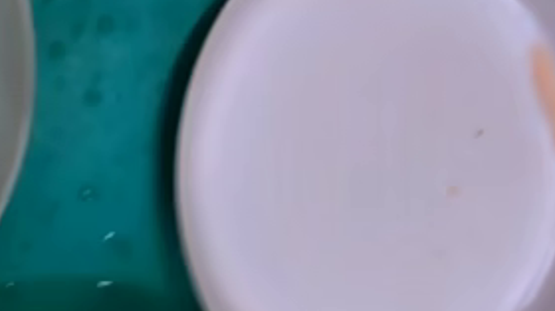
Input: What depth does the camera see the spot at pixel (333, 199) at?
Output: 0.233 meters
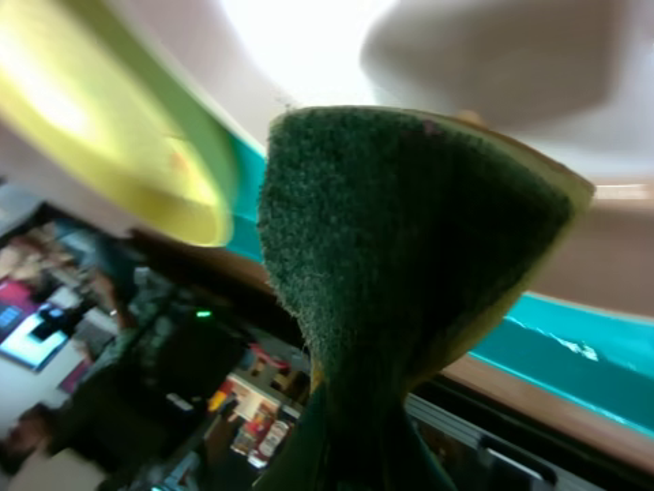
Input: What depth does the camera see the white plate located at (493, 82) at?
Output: 0.093 meters
